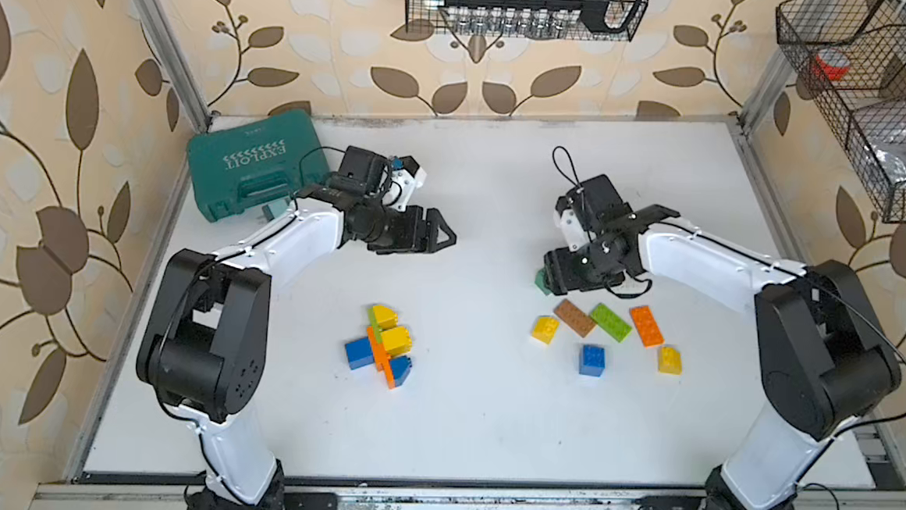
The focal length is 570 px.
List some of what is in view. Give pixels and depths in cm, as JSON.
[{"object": "yellow lego brick on assembly", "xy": [397, 340], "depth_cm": 89.6}, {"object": "small blue lego brick", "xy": [360, 353], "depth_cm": 88.7}, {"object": "orange lego brick", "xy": [383, 359], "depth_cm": 87.4}, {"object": "blue lego brick", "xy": [591, 358], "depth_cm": 86.8}, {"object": "yellow lego brick", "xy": [669, 359], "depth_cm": 87.2}, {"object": "orange lego plate", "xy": [650, 333], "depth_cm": 92.2}]
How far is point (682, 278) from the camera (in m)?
0.624
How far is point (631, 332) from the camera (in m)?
0.929
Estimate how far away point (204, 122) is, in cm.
124.8
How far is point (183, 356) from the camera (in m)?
0.487
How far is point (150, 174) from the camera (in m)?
1.075
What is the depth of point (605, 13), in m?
0.878
